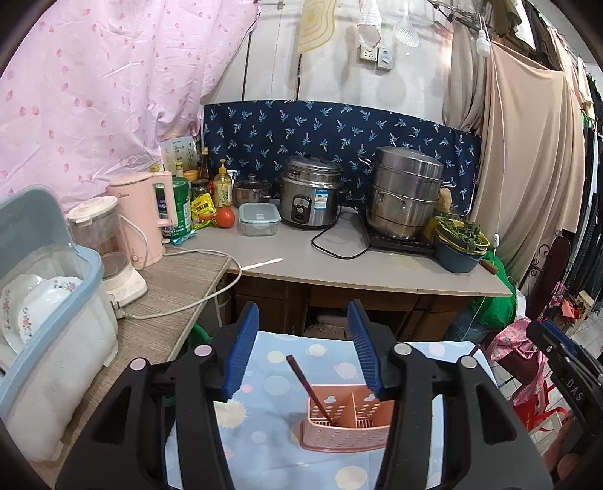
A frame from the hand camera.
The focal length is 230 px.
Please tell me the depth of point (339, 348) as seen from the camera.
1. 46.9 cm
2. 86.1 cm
1.
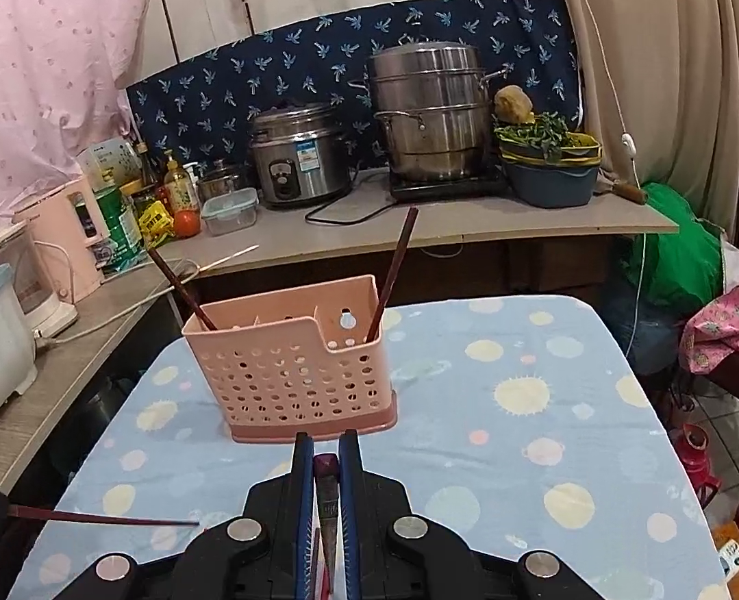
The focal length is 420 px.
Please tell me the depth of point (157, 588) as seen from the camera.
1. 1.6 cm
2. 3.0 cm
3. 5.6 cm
3.
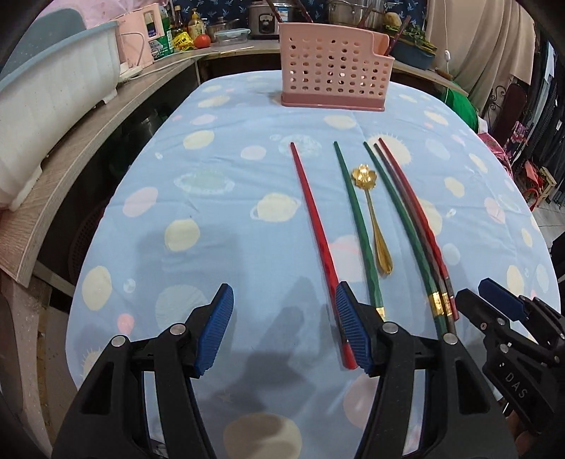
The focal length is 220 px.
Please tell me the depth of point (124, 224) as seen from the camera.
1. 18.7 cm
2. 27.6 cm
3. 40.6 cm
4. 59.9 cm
1.
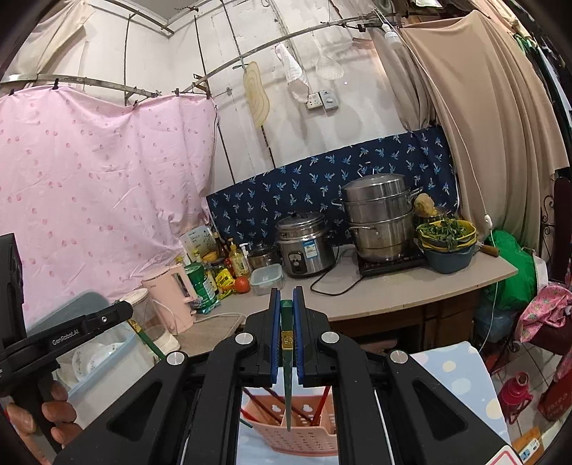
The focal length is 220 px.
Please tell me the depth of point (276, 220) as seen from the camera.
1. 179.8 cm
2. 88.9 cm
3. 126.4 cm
3.
